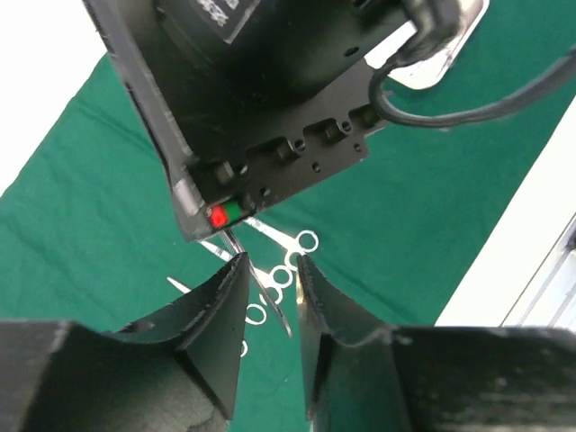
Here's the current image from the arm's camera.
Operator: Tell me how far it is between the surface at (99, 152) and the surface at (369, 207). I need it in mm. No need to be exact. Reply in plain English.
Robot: I'd say 384 millimeters.
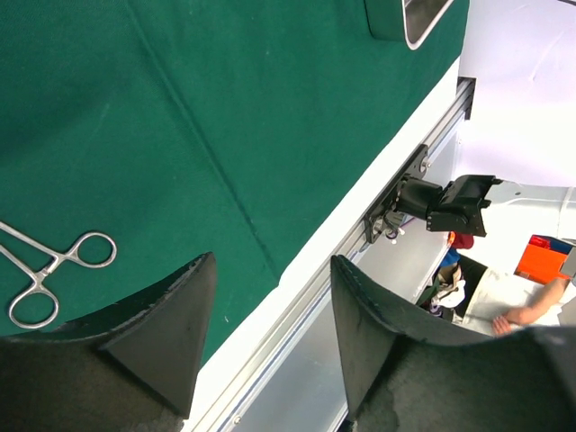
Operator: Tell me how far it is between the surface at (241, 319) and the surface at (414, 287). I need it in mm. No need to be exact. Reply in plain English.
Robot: I'd say 688 millimeters.
